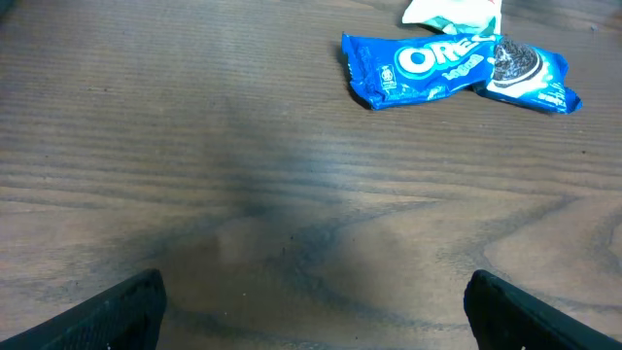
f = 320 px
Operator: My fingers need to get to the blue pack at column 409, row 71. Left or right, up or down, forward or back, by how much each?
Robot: 6.7 centimetres to the right / 4.1 centimetres up / 15.5 centimetres forward
